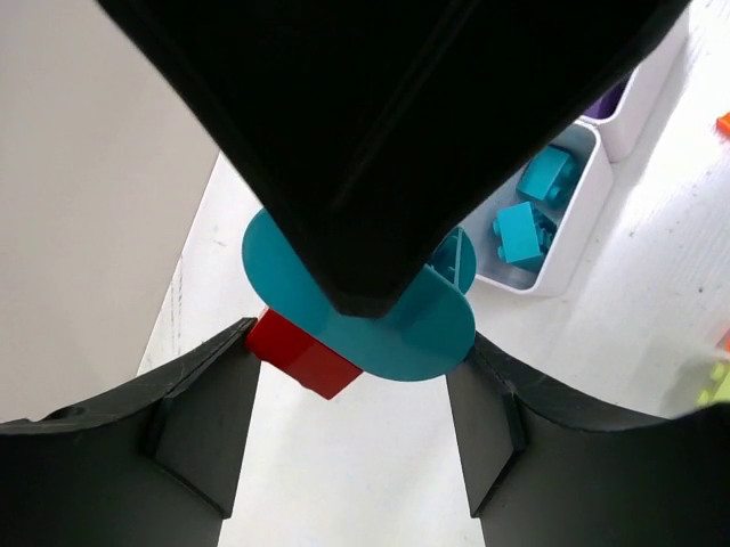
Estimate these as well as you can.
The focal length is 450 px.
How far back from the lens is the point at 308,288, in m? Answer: Roughly 0.107 m
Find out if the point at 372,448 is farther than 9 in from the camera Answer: Yes
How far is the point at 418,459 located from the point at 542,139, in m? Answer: Roughly 0.325 m
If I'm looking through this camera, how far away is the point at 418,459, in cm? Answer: Roughly 34.5 cm
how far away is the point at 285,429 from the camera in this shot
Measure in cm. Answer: Roughly 42.8 cm
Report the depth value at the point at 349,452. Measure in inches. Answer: Roughly 15.1 in
